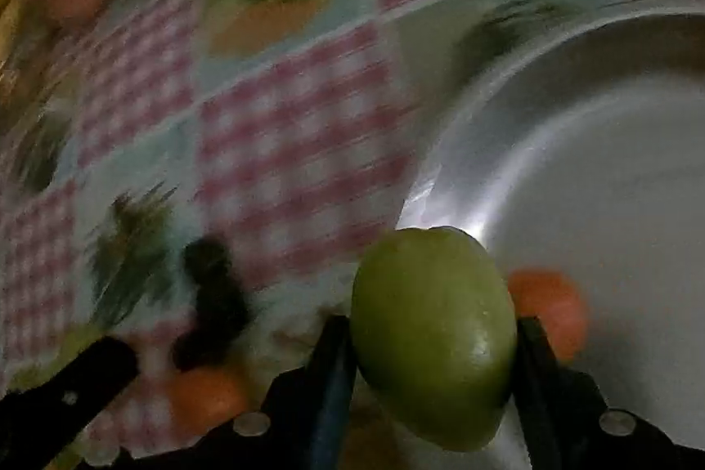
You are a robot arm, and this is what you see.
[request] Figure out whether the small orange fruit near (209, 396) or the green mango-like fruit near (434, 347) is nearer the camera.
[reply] The green mango-like fruit is closer to the camera.
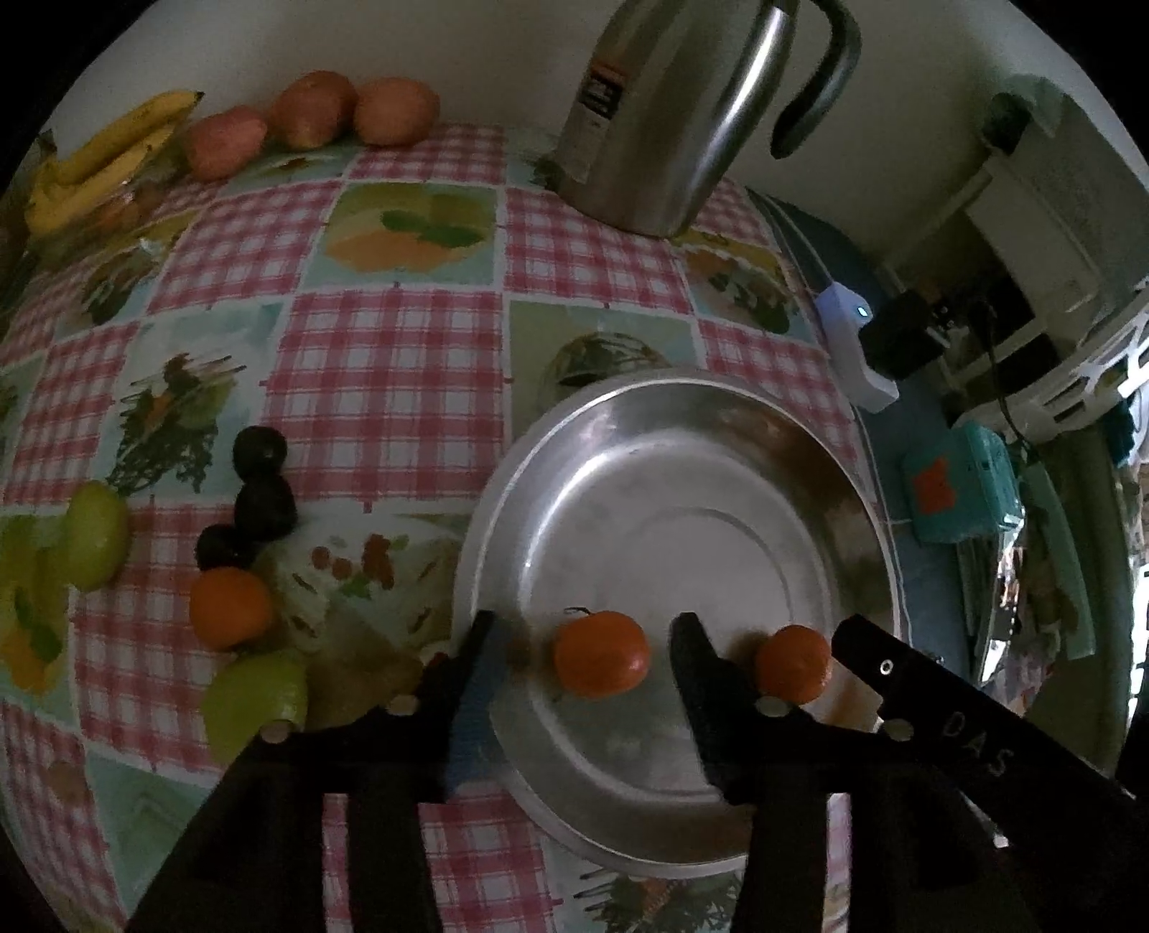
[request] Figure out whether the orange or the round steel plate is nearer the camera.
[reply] The orange is closer to the camera.
